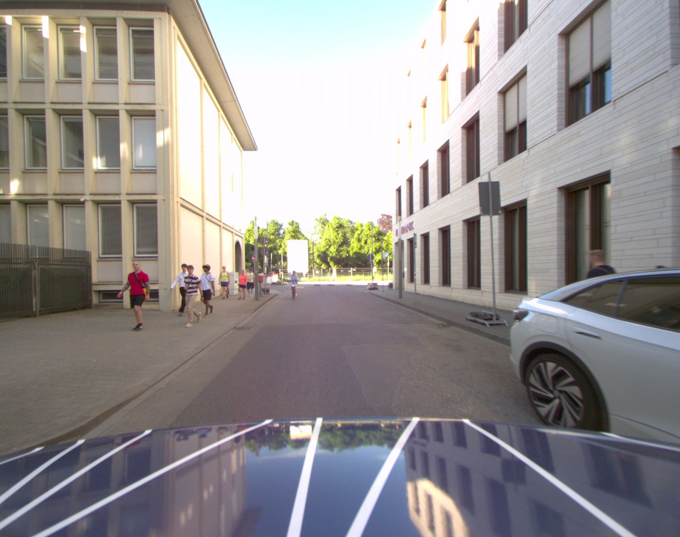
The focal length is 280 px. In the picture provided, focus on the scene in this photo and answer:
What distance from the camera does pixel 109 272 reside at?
10025 mm

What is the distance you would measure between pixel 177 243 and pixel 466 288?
1205 cm

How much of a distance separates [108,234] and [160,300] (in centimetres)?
555

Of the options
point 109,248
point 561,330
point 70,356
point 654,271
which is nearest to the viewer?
point 561,330

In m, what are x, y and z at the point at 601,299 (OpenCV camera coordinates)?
(2.32, 0.28, 2.71)

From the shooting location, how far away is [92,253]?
9.90 metres

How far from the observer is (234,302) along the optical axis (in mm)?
14219

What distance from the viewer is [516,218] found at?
34.4 feet

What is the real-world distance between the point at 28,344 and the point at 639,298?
9.84 meters

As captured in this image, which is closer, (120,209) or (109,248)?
(120,209)

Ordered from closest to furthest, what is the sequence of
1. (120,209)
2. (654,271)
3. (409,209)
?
(654,271) < (120,209) < (409,209)

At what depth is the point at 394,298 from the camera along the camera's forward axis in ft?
52.8

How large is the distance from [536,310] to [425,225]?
14.0m

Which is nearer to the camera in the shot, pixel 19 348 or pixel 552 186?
pixel 19 348

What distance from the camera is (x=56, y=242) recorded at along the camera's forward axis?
32.0 ft

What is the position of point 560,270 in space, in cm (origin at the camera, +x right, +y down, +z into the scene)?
(586, 6, 806)

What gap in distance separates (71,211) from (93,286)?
297 cm

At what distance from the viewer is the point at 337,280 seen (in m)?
41.3

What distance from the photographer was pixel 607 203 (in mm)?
7431

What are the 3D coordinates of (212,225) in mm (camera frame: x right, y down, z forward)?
(-6783, -2266, 14655)

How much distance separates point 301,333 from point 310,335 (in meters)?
0.47

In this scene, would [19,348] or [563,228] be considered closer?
[19,348]

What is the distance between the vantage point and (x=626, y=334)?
2.51m
